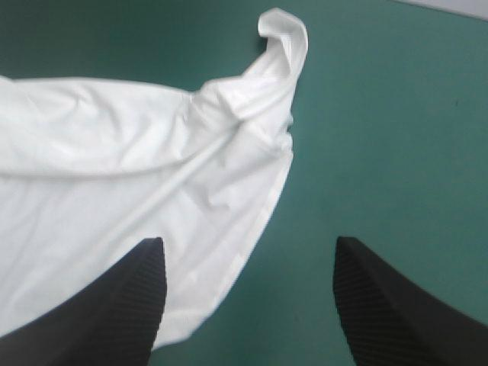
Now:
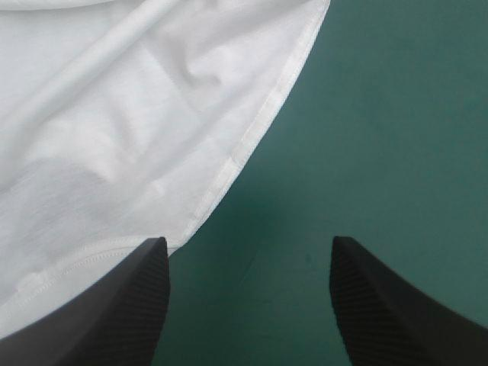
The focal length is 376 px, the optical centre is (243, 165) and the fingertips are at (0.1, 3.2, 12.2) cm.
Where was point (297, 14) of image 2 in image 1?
[274, 164]
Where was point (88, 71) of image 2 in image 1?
[148, 208]
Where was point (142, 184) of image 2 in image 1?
[182, 275]
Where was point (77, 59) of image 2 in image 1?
[142, 202]
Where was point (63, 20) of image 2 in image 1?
[132, 180]
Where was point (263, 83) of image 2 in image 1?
[256, 205]
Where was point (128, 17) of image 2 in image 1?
[172, 175]
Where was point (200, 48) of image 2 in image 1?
[216, 189]
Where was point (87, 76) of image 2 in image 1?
[148, 211]
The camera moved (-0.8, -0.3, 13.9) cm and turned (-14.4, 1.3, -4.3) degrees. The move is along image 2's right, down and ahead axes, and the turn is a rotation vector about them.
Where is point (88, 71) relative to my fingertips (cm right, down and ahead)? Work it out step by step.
Same point in image 1: (148, 208)
Lens distortion: small
Corrected for the turn = (148, 208) rotated by (14.4, -1.3, 4.3) degrees = (139, 105)
Shift in x = 139 − 88 = 51 px
Pixels from centre = 139 − 243 = -104 px
Depth = (focal length × move right − pixels from centre × move ahead) / shift = (376 × (-0.8) − (-104) × 13.9) / 51 = (-300.8 − (-1445.6)) / 51 = 1144.8 / 51 = 22.4 cm
Right of the camera = (x − centre x) × depth / focal length = (88 − 243) × 22.4 / 376 = -9.2 cm
Down from the camera = (y − centre y) × depth / focal length = (71 − 165) × 22.4 / 376 = -5.6 cm
Offset = (right, down, depth) − fingertips = (-9.2, -5.6, 22.4) − (0.1, 3.2, 12.2) = (-9.3, -8.8, 10.2) cm
Would closing now pinch that exact spot? no
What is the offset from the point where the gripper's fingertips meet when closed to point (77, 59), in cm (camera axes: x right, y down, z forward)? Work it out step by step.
Same point in image 1: (142, 202)
Lens distortion: small
Corrected for the turn = (142, 202) rotated by (14.4, -1.3, 4.3) degrees = (133, 99)
Shift in x = 133 − 77 = 56 px
Pixels from centre = 133 − 243 = -110 px
Depth = (focal length × move right − pixels from centre × move ahead) / shift = (376 × (-0.8) − (-110) × 13.9) / 56 = (-300.8 − (-1529)) / 56 = 1228.2 / 56 = 21.9 cm
Right of the camera = (x − centre x) × depth / focal length = (77 − 243) × 21.9 / 376 = -9.7 cm
Down from the camera = (y − centre y) × depth / focal length = (59 − 165) × 21.9 / 376 = -6.2 cm
Offset = (right, down, depth) − fingertips = (-9.7, -6.2, 21.9) − (0.1, 3.2, 12.2) = (-9.8, -9.4, 9.7) cm
Would closing now pinch that exact spot? no
